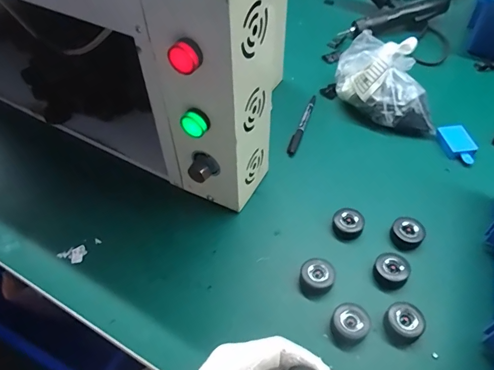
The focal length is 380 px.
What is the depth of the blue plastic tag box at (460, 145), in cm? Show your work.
Edge pixels: (445, 125), (471, 165)
Real size parallel to the image plane ≈ 6.9 cm
Apparent size = √((471 - 445)² + (165 - 125)²) = 48 px
Distance from the camera = focal length · real size / apparent size = 380 · 6.9 / 48 = 54.6 cm
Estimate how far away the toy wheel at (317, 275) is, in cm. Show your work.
Edge pixels: (315, 257), (315, 296)
Real size parallel to the image plane ≈ 4.4 cm
Apparent size = 296 - 257 = 39 px
Distance from the camera = focal length · real size / apparent size = 380 · 4.4 / 39 = 42.9 cm
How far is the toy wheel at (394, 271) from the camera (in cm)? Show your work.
Edge pixels: (372, 271), (411, 271)
Real size parallel to the image plane ≈ 4.3 cm
Apparent size = 411 - 372 = 39 px
Distance from the camera = focal length · real size / apparent size = 380 · 4.3 / 39 = 41.9 cm
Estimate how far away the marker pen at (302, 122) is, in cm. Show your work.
Edge pixels: (314, 95), (289, 155)
Real size parallel to the image plane ≈ 10.2 cm
Apparent size = √((314 - 289)² + (155 - 95)²) = 65 px
Distance from the camera = focal length · real size / apparent size = 380 · 10.2 / 65 = 59.6 cm
